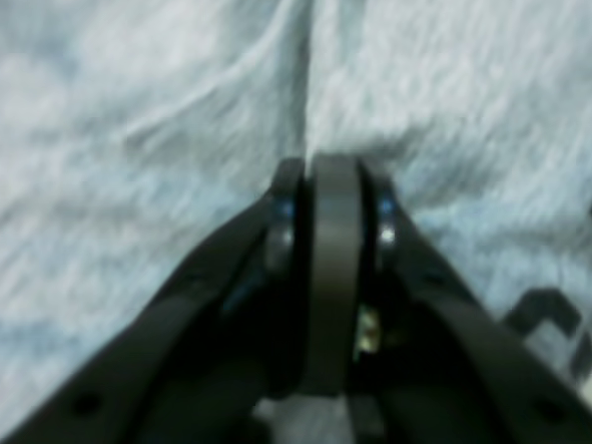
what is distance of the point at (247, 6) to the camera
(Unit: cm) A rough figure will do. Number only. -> 14
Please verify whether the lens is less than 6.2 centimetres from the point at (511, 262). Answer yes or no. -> no
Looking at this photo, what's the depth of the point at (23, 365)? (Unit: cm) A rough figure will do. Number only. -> 12
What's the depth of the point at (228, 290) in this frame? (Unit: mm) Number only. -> 85
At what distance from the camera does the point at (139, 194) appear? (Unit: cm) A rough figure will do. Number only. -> 13
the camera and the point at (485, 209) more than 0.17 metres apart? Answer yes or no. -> no
